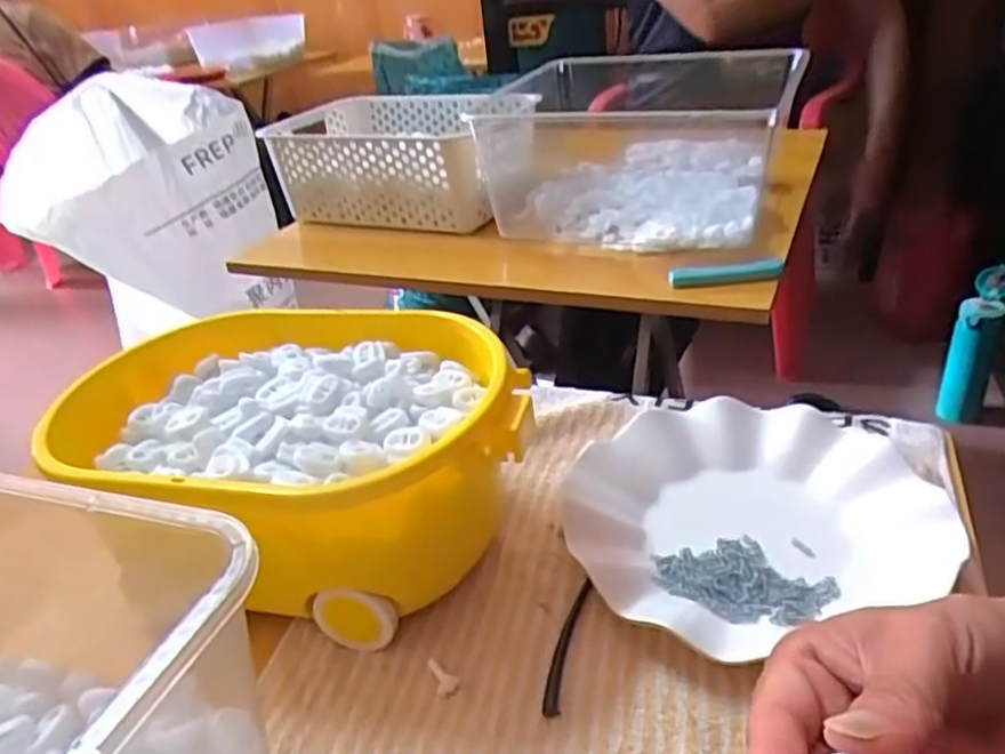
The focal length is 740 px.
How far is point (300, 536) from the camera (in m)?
0.35
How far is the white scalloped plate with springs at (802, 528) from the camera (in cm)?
39.3
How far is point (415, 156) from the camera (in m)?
0.88
